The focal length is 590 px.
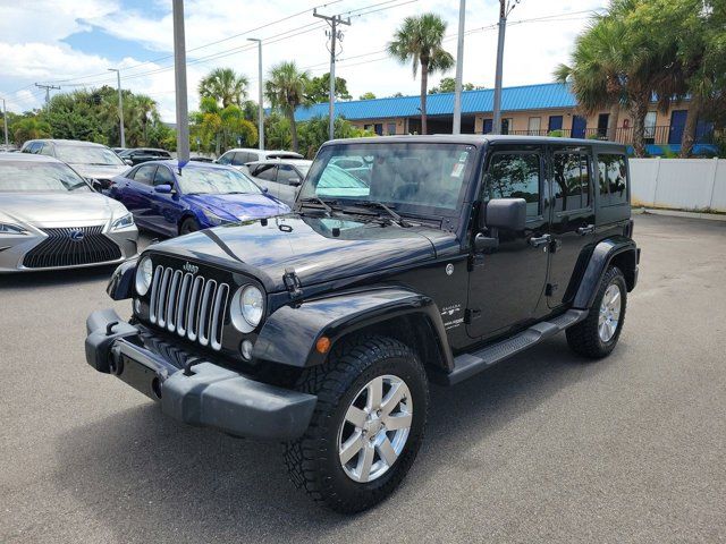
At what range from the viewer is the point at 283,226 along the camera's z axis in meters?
3.58

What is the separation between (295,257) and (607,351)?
340 centimetres

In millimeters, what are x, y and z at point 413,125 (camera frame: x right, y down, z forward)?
(3844, -11188, 44812)

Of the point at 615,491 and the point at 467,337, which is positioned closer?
the point at 615,491

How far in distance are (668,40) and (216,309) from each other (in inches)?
789

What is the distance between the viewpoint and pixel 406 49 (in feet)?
107

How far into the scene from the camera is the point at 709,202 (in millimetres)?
18891

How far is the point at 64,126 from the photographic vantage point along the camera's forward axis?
5272 cm

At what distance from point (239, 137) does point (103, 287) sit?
3371 cm

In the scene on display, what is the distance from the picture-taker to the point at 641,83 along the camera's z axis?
20797 millimetres

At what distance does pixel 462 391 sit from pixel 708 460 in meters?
1.58

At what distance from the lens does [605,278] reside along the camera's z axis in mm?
4855

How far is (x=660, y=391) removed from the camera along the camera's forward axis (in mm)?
4426

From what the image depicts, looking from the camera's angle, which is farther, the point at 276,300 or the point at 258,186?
the point at 258,186

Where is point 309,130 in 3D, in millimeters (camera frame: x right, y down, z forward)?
(-3454, -9053, 37719)

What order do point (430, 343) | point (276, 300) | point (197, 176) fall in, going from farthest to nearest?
point (197, 176), point (430, 343), point (276, 300)

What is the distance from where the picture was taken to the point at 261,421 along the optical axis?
237cm

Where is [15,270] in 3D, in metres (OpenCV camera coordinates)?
(-3.97, -0.02, 6.72)

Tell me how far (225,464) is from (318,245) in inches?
51.4

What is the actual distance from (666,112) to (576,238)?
2125cm

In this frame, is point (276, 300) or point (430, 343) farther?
point (430, 343)

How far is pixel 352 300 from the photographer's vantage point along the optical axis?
274cm

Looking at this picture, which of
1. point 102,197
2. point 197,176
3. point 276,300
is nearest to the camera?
point 276,300
